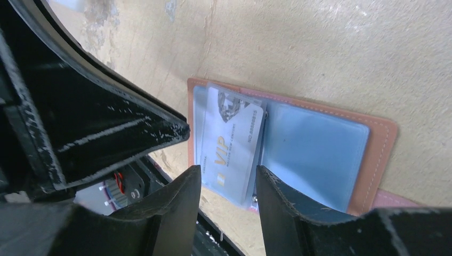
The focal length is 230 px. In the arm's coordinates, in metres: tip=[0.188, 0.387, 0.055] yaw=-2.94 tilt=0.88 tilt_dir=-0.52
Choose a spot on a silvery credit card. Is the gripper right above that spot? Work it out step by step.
Silvery credit card: at (231, 146)
Going straight down, the gripper lands at: (256, 157)
Error right in the picture ≈ -0.023 m
Error up in the picture ≈ 0.005 m
Picture right, in the arm's axes = (cos(yaw), sin(yaw)) = (cos(-2.94), sin(-2.94)) = (-0.980, -0.200)
Picture up, in the arm's axes = (-sin(yaw), cos(yaw)) = (0.200, -0.980)
Move = error right × picture right + error up × picture up = -0.023 × (-0.980, -0.200) + 0.005 × (0.200, -0.980) = (0.024, 0.000) m
New position = tip + move = (0.188, 0.387) + (0.024, 0.000) = (0.212, 0.387) m
Distance to move = √(0.024² + 0.000²) = 0.024 m
Lined up (within 0.02 m)? 0.024 ≥ 0.02, so no
